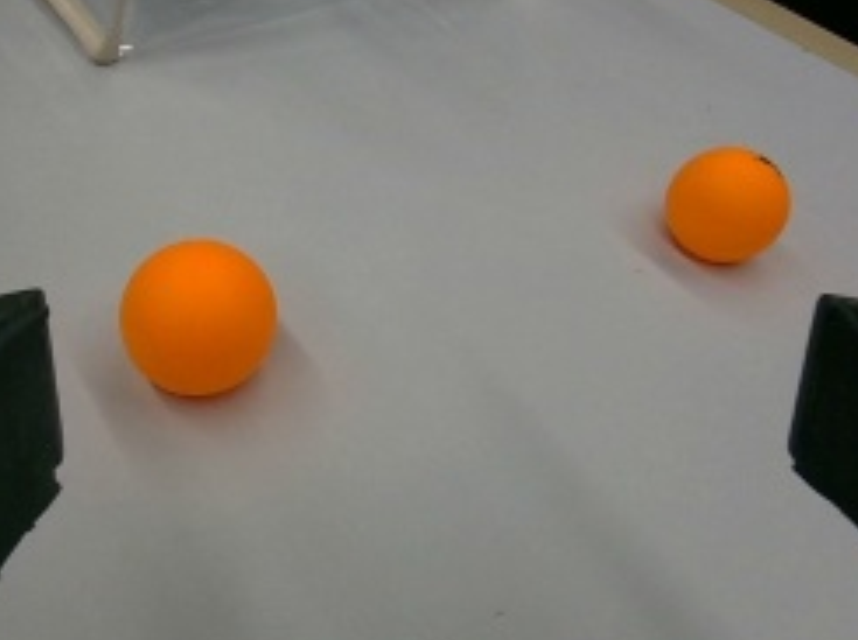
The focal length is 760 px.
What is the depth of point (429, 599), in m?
0.172
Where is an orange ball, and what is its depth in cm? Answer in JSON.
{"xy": [197, 313], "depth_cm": 18.1}
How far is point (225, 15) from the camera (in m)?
0.346
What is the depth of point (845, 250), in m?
0.287
